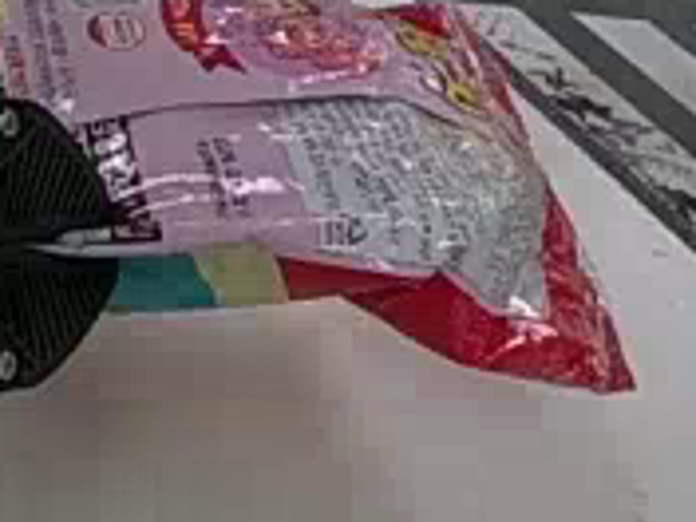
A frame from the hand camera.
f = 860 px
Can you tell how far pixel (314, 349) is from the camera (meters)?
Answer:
~0.339 m
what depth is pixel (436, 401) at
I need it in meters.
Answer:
~0.341 m
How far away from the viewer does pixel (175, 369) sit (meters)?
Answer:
~0.306 m
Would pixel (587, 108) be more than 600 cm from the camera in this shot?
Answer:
no
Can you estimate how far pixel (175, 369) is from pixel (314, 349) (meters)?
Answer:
~0.058 m
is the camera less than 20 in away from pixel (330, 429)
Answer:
yes
